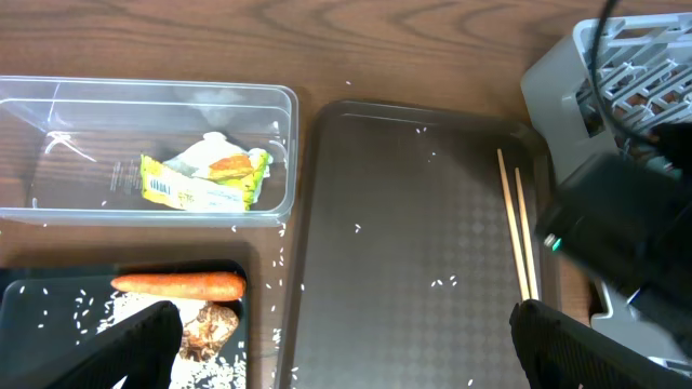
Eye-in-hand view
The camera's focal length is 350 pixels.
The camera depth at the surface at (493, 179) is 432 mm.
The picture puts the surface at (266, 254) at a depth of 392 mm.
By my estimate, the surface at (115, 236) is 385 mm from the camera.
